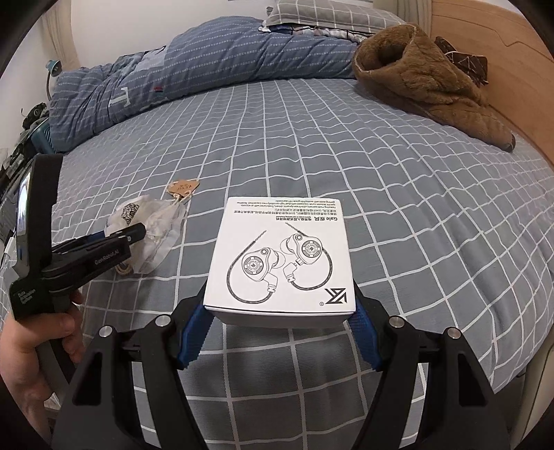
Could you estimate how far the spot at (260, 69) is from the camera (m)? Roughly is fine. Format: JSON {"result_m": 0.60}
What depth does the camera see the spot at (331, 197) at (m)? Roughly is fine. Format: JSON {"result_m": 0.23}
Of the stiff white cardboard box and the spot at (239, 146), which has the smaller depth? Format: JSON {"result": "stiff white cardboard box"}
